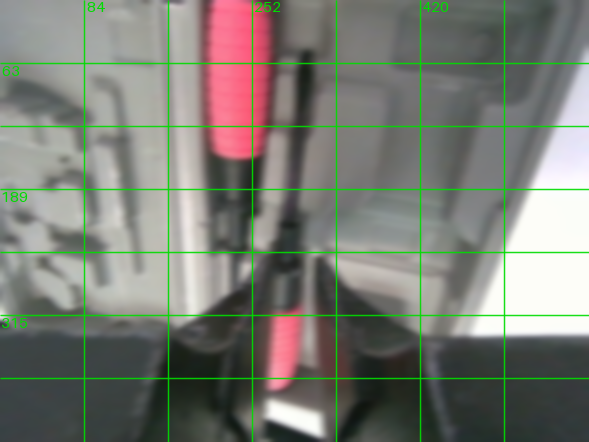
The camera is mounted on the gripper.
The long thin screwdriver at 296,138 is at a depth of 131 mm.
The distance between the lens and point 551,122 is 111 mm.
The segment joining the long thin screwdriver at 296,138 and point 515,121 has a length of 72 mm.
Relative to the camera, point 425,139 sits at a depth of 129 mm.
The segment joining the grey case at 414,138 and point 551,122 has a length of 41 mm.
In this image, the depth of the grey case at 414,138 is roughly 129 mm.
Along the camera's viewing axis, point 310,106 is 128 mm out.
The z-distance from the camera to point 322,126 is 130 mm.
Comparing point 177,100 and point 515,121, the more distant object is point 177,100.
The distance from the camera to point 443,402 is 31 mm.
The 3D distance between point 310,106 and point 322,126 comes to 8 mm.
